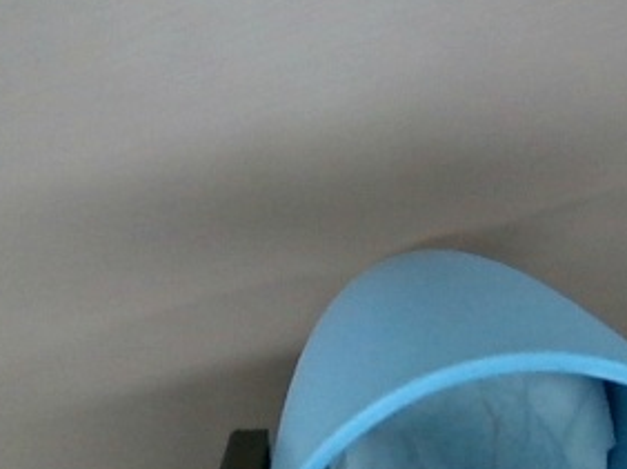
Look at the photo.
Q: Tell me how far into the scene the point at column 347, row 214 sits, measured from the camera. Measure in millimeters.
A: 239 mm
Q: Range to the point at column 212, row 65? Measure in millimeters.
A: 232 mm
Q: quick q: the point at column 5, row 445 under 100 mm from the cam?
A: no
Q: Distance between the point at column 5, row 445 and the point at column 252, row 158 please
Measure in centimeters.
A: 11.2 cm
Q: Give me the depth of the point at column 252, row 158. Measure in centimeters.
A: 23.7 cm
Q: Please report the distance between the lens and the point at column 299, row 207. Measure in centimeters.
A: 23.9 cm
